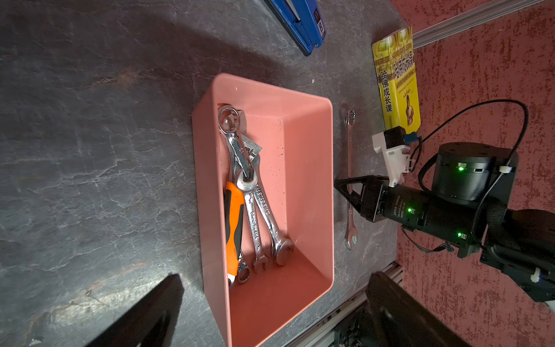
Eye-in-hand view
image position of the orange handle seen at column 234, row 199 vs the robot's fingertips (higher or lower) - Higher
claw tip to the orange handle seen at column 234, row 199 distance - 6 inches
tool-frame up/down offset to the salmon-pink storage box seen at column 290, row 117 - Up 1 inch
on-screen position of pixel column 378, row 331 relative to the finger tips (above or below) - Below
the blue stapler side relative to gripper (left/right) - Right
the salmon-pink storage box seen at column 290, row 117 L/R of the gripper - Right
